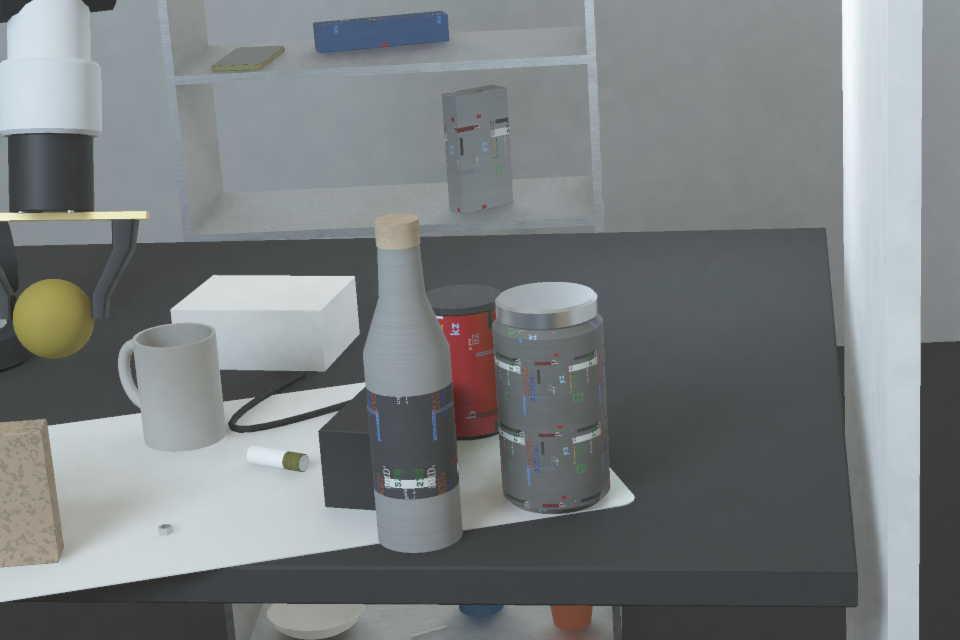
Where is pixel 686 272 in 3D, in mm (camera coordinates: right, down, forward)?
(208, -48, 1983)

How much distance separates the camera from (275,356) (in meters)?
1.760

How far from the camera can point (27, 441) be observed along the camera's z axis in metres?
1.357

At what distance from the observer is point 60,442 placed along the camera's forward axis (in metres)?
1.620

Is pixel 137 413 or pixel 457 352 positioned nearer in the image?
pixel 457 352

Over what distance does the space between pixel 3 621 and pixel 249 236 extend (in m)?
0.908

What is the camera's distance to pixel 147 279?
2083 millimetres

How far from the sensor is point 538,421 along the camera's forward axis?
1.388 metres

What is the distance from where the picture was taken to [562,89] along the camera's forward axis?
14.015 ft

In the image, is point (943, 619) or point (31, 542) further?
point (943, 619)

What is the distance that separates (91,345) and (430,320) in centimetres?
63.5

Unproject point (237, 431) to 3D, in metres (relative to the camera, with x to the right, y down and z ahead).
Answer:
(-0.199, 0.091, 1.613)

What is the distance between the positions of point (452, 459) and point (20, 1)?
1.428ft

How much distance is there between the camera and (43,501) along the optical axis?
4.497 feet

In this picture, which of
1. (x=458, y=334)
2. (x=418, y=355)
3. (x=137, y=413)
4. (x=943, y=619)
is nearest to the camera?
(x=418, y=355)

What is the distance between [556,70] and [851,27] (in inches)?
98.04

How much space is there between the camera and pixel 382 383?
1332 mm
